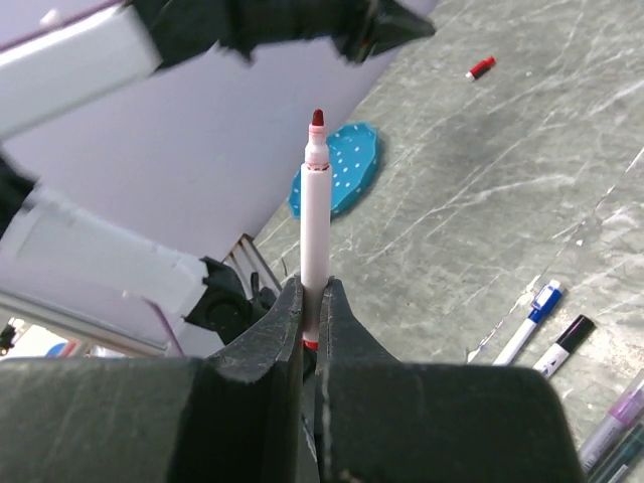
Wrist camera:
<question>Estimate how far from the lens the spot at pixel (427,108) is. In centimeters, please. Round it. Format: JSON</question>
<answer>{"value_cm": 60}</answer>
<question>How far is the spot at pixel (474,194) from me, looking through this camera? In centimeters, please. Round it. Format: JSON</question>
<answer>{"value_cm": 45}</answer>
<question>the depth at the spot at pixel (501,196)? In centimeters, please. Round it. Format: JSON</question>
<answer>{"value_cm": 43}</answer>
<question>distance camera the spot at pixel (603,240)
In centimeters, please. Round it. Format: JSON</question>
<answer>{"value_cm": 33}</answer>
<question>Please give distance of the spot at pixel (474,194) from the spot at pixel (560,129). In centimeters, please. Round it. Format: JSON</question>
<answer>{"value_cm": 11}</answer>
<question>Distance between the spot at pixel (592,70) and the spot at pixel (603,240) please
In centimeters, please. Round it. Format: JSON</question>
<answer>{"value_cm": 21}</answer>
